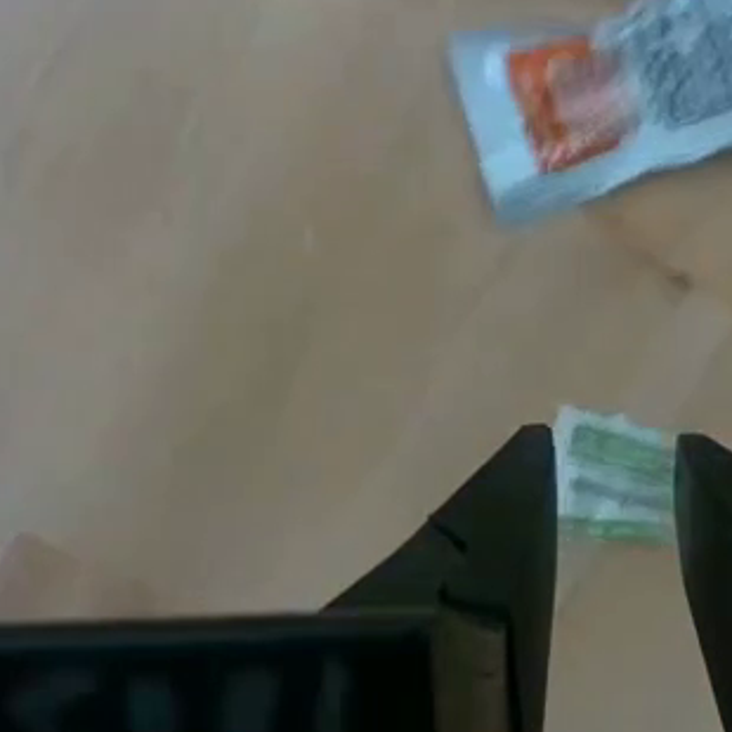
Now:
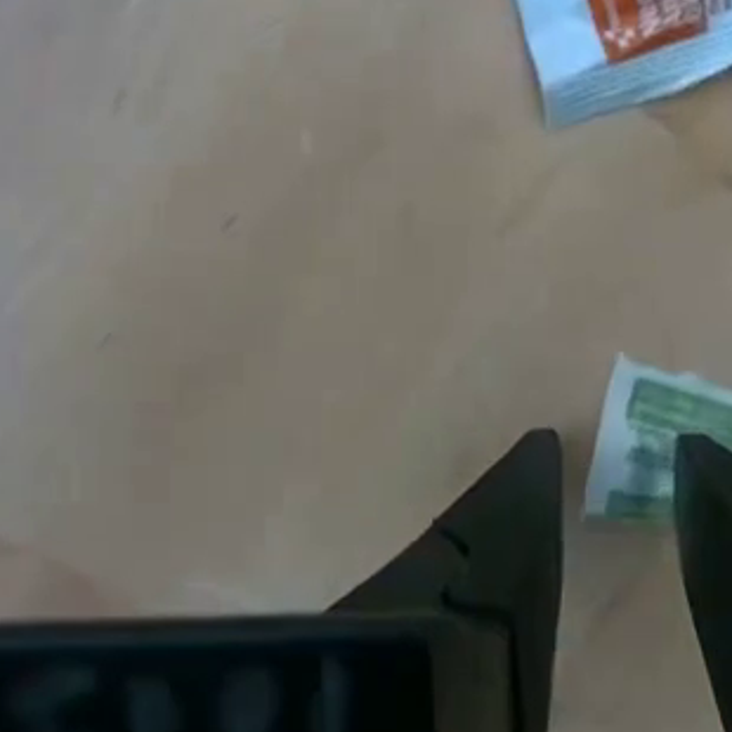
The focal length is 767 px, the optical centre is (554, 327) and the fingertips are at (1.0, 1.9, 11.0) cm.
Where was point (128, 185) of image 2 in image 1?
[171, 268]
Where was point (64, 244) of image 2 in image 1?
[121, 313]
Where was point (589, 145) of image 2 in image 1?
[531, 238]
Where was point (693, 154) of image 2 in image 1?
[616, 242]
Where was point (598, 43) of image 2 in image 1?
[535, 160]
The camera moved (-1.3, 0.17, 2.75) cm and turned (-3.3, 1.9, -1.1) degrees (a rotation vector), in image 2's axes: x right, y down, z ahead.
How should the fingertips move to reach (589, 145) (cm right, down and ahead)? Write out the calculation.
In image 1: (531, 238)
Lens distortion: small
Without the rotation = (531, 238) rotated by (3.3, -1.9, 1.1) degrees = (507, 192)
Shift in x = 507 − 589 = -82 px
Pixels from centre = 507 − 554 = -47 px
Depth = (focal length × move right − pixels from centre × move ahead) ÷ shift = (767 × (-1.3) − (-47) × 2.75) ÷ (-82) = (-997.1 − (-129.25)) ÷ (-82) = -867.85 ÷ (-82) = 10.6 cm
Right of the camera = (x − centre x) × depth ÷ focal length = (589 − 554) × 10.6 ÷ 767 = 0.5 cm
Down from the camera = (y − centre y) × depth ÷ focal length = (145 − 327) × 10.6 ÷ 767 = -2.5 cm
From the fingertips = (right, down, depth) − fingertips = (0.5, -2.5, 10.6) − (1.0, 1.9, 11.0) = (-0.5, -4.4, -0.4) cm
Between the fingers? no
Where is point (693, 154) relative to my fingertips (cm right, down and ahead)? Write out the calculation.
In image 1: (616, 242)
Lens distortion: small
Without the rotation = (616, 242) rotated by (3.3, -1.9, 1.1) degrees = (593, 198)
Shift in x = 593 − 693 = -100 px
Pixels from centre = 593 − 554 = 39 px
Depth = (focal length × move right − pixels from centre × move ahead) ÷ shift = (767 × (-1.3) − 39 × 2.75) ÷ (-100) = (-997.1 − 107.25) ÷ (-100) = -1104.35 ÷ (-100) = 11.0 cm
Right of the camera = (x − centre x) × depth ÷ focal length = (693 − 554) × 11.0 ÷ 767 = 2.0 cm
Down from the camera = (y − centre y) × depth ÷ focal length = (154 − 327) × 11.0 ÷ 767 = -2.5 cm
From the fingertips = (right, down, depth) − fingertips = (2.0, -2.5, 11.0) − (1.0, 1.9, 11.0) = (1.0, -4.4, 0.0) cm
Between the fingers? no
